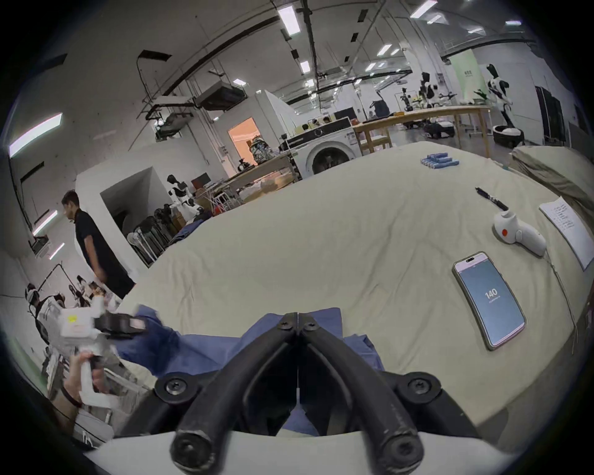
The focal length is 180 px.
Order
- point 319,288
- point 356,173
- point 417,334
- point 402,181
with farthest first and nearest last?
1. point 356,173
2. point 402,181
3. point 319,288
4. point 417,334

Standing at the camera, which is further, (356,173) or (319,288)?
(356,173)

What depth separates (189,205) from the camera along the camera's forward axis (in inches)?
143.14

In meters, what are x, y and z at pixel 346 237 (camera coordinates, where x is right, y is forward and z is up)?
(0.118, 0.406, 0.001)

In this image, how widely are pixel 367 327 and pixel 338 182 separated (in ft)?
2.142

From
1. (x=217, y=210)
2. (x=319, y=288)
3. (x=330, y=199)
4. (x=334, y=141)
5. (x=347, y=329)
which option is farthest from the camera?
(x=217, y=210)

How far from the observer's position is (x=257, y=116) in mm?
5293

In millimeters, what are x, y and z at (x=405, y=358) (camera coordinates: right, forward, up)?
(134, 156, -149)

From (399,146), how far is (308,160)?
0.819m

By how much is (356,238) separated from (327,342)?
33.4 cm

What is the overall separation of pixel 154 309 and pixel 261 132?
659.6cm

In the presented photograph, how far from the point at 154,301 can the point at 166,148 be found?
6122 millimetres

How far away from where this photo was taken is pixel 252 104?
5047mm

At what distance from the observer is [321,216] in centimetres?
54.6

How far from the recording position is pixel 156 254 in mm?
4026

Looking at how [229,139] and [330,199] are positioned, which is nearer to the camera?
[330,199]

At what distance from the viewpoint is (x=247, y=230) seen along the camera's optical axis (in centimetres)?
72.0

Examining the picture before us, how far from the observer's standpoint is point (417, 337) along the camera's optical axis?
0.168 m

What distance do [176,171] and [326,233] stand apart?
6.105 metres

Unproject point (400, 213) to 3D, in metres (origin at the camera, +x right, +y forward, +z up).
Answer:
(0.255, 0.383, 0.059)

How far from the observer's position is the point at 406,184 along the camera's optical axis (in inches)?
19.03

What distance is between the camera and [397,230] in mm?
344
